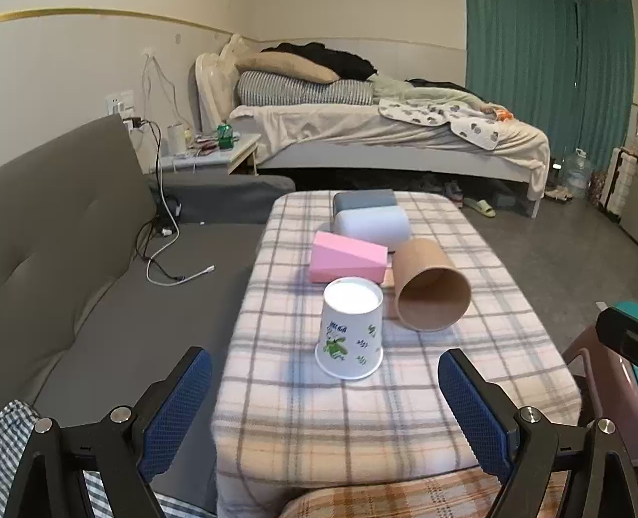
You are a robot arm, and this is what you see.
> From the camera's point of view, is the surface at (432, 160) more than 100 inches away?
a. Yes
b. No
b. No
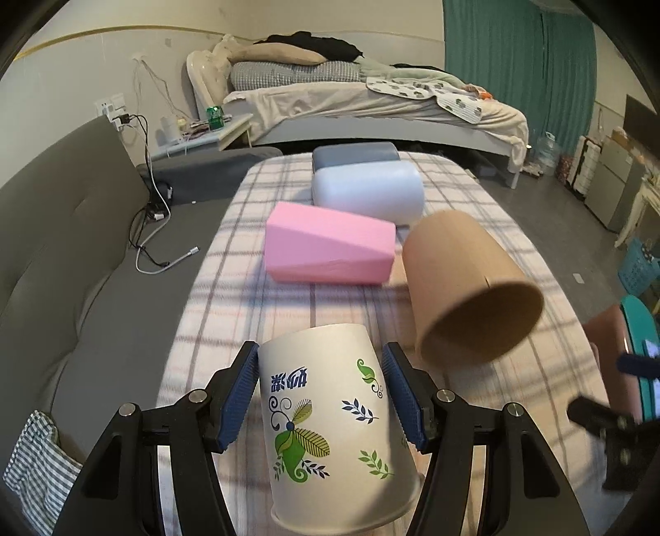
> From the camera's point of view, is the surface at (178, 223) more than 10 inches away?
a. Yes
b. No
a. Yes
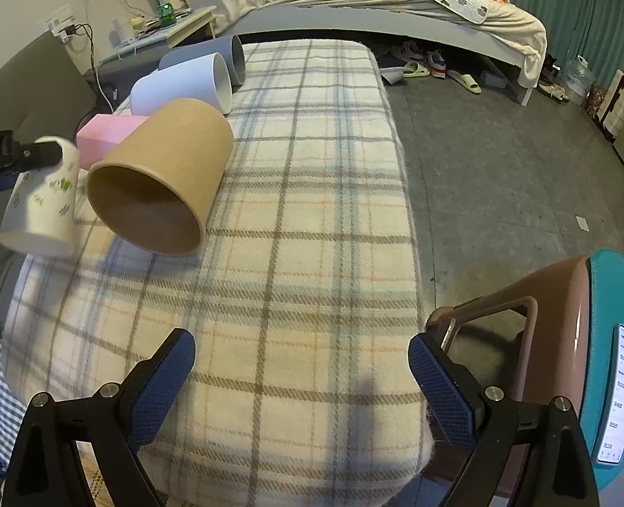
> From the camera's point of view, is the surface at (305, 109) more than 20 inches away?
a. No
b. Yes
a. No
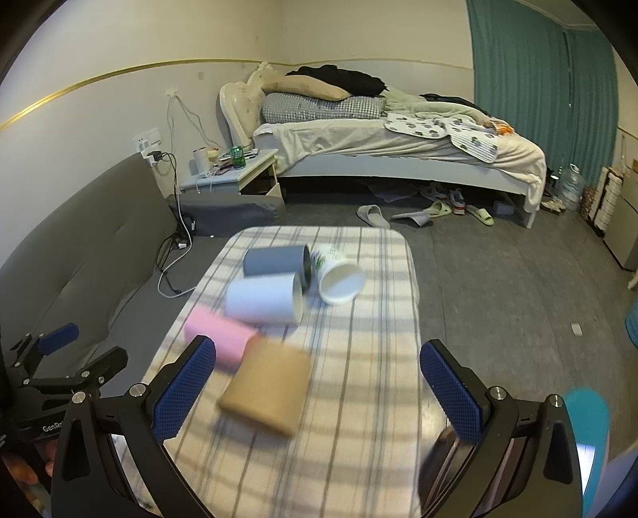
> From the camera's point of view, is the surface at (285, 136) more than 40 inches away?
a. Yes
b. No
a. Yes
